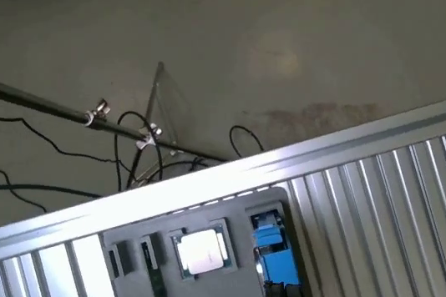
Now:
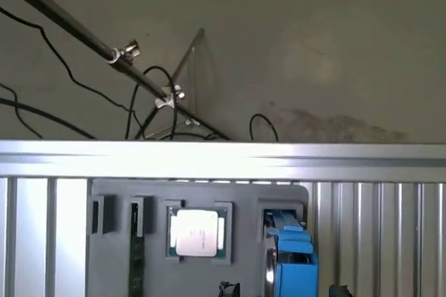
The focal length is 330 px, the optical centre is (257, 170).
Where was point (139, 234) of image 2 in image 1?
[155, 267]
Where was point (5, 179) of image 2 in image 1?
[28, 255]
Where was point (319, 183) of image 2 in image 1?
[293, 180]
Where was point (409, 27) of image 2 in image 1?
[350, 6]
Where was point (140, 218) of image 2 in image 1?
[152, 253]
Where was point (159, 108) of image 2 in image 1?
[141, 149]
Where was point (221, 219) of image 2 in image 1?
[219, 234]
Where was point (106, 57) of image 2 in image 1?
[82, 121]
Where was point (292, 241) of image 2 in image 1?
[266, 236]
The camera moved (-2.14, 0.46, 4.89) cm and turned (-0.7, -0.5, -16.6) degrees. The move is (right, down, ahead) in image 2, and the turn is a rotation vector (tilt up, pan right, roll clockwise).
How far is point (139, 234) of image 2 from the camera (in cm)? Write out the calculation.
Same point in image 1: (155, 267)
Lens distortion: small
Without the rotation = (155, 267) rotated by (0.7, 0.5, 16.6) degrees = (136, 230)
Parallax in y = 230 − 234 = -4 px, too small to triangulate
Depth by eye ≈ 29.1 cm
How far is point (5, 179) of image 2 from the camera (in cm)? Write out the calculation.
Same point in image 1: (28, 255)
Lens distortion: small
Without the rotation = (28, 255) rotated by (0.7, 0.5, 16.6) degrees = (19, 182)
Parallax in x = 19 − 5 = 14 px
Pixels from centre = 19 − 257 = -238 px
Depth = (focal length × move right − pixels from centre × move ahead) ÷ parallax = (330 × (-2.14) − (-238) × 4.89) ÷ 14 = (-706.2 − (-1163.82)) ÷ 14 = 457.62 ÷ 14 = 32.7 cm
